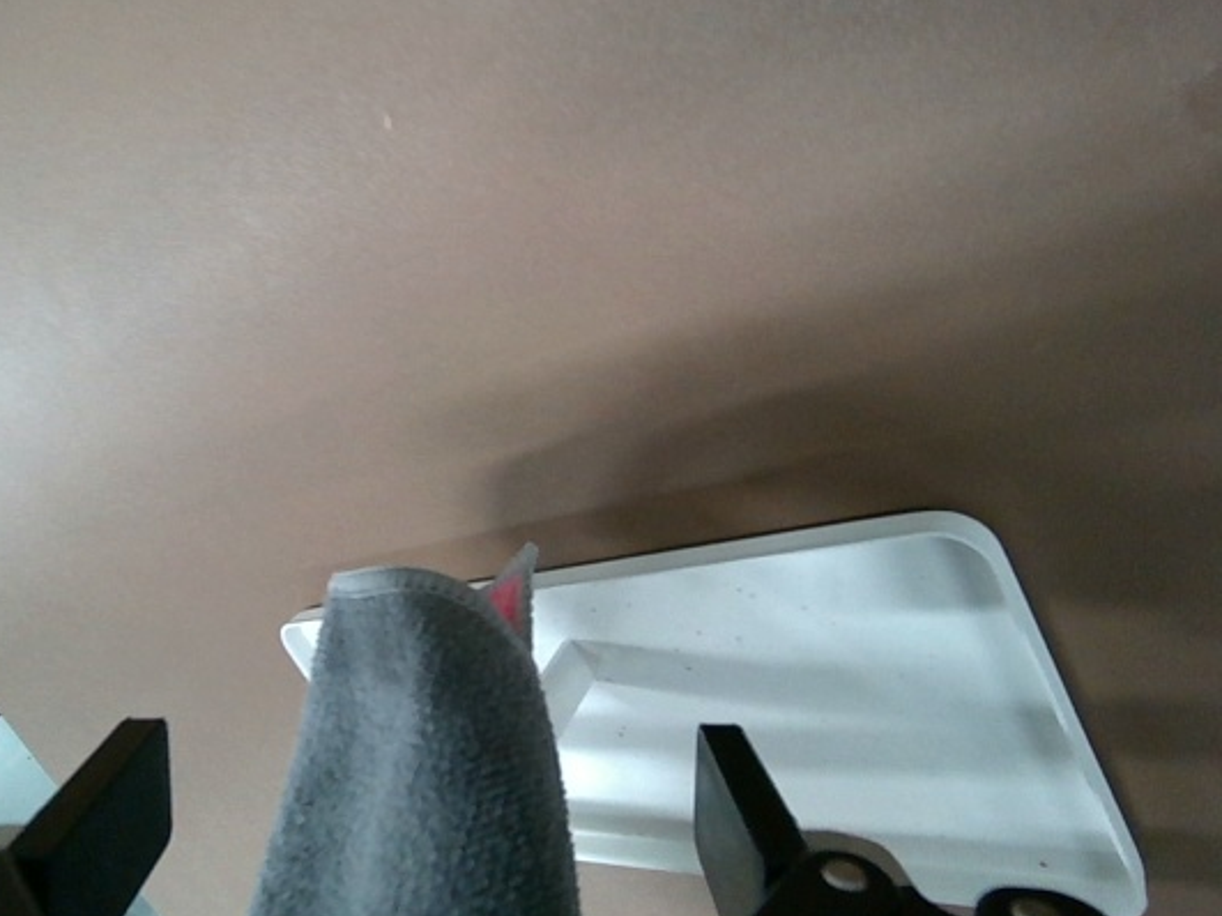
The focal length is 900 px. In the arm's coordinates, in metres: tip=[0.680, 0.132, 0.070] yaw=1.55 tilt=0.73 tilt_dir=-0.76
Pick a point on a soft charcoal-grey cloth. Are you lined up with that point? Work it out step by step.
Soft charcoal-grey cloth: at (422, 769)
Spot straight below the gripper: (437, 738)
Error right in the picture ≈ 0.006 m
Error up in the picture ≈ 0.010 m, after correcting for the viewing angle (in raw pixels, the point is below the landing spot)
Picture right, in the arm's axes = (cos(yaw), sin(yaw)) = (cos(1.55), sin(1.55)) = (0.021, 1.000)
Picture up, in the arm's axes = (-sin(yaw), cos(yaw)) = (-1.000, 0.021)
Move = error right * picture right + error up * picture up = 0.006 * (0.021, 1.000) + 0.010 * (-1.000, 0.021) = (-0.010, 0.006) m
New position = tip + move = (0.680, 0.132) + (-0.010, 0.006) = (0.670, 0.138) m
Distance to move = sqrt((-0.010)^2 + 0.006^2) = 0.012 m
Lined up (within 0.02 m)? 0.012 < 0.02, so yes
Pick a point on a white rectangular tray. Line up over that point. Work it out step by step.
White rectangular tray: at (854, 677)
Spot straight below the gripper: (437, 738)
Error right in the picture ≈ 0.063 m
Error up in the picture ≈ -0.022 m, after correcting for the viewing angle (in raw pixels, the point is above the landing spot)
Picture right, in the arm's axes = (cos(yaw), sin(yaw)) = (cos(1.55), sin(1.55)) = (0.021, 1.000)
Picture up, in the arm's axes = (-sin(yaw), cos(yaw)) = (-1.000, 0.021)
Move = error right * picture right + error up * picture up = 0.063 * (0.021, 1.000) + (-0.022) * (-1.000, 0.021) = (0.023, 0.063) m
New position = tip + move = (0.680, 0.132) + (0.023, 0.063) = (0.703, 0.195) m
Distance to move = sqrt(0.023^2 + 0.063^2) = 0.067 m
Lined up before the move (within 0.02 m)? 0.067 >= 0.02, so no
